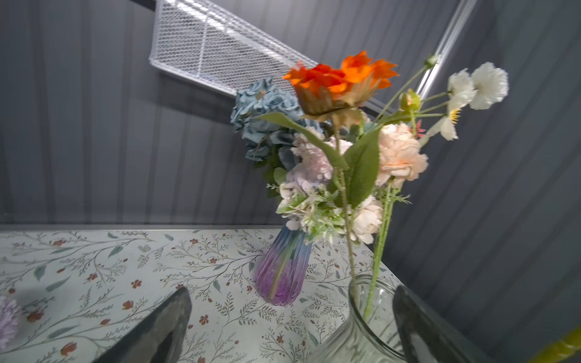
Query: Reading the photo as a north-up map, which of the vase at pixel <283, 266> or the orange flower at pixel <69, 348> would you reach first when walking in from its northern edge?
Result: the vase
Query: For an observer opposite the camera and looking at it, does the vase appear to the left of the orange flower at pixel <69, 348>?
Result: yes
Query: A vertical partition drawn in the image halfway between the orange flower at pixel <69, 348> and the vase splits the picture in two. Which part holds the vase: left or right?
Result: right
